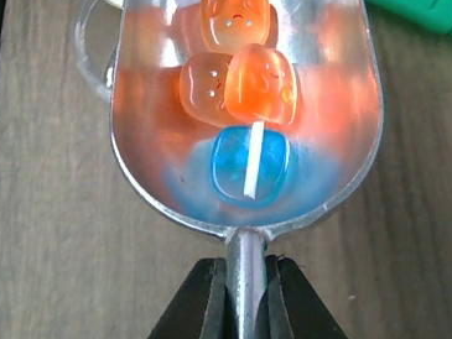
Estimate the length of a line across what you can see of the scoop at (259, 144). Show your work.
True size: about 5.3 cm
Opposite edges: (127, 178), (382, 114)
Apparent size = sqrt((382 - 127)^2 + (178 - 114)^2) = 263 px
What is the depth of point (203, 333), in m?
0.065
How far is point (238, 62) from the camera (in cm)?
12.0
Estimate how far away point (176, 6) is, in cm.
13.2
